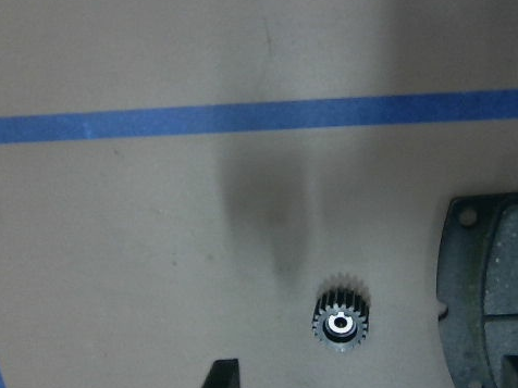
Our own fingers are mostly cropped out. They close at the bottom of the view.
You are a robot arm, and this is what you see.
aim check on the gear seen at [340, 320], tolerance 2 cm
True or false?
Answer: true
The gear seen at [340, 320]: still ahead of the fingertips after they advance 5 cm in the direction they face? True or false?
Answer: false
